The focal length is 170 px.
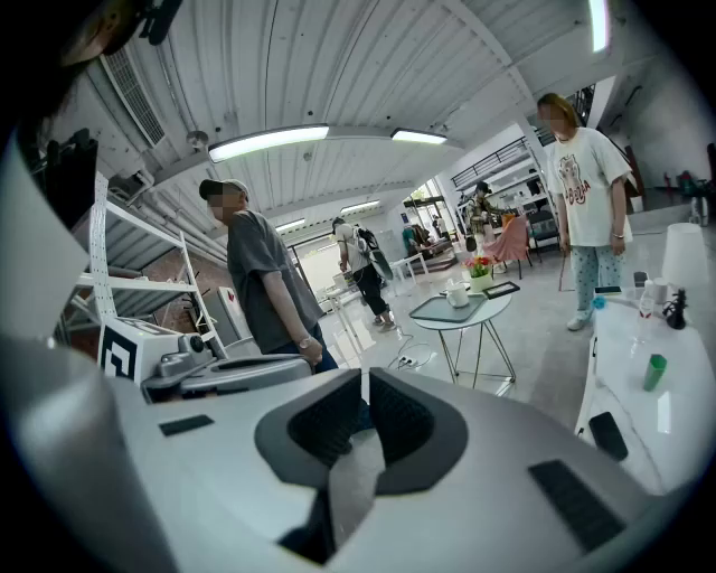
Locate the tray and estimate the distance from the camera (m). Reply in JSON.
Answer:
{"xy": [444, 312], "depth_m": 0.728}

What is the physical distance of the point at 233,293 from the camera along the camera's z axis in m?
2.20

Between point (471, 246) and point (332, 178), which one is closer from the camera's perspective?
point (471, 246)

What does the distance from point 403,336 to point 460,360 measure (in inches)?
35.10

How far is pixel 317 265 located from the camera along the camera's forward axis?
4888mm

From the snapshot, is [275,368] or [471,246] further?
[471,246]

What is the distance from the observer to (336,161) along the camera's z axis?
8.374ft

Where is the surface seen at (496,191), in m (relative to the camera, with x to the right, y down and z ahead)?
(2.675, -1.844, 2.593)

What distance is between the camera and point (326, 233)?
4703 millimetres

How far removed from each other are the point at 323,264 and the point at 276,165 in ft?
10.27

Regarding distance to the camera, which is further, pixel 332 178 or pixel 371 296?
pixel 332 178

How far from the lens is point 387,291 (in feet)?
13.43

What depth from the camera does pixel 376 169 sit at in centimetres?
329.9

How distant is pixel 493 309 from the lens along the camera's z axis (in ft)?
1.84

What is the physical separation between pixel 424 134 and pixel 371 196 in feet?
7.72

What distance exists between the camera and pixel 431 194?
186.67 inches

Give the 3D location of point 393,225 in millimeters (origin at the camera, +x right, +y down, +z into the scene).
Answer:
(874, -1672, 4629)

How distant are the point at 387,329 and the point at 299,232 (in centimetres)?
379.8
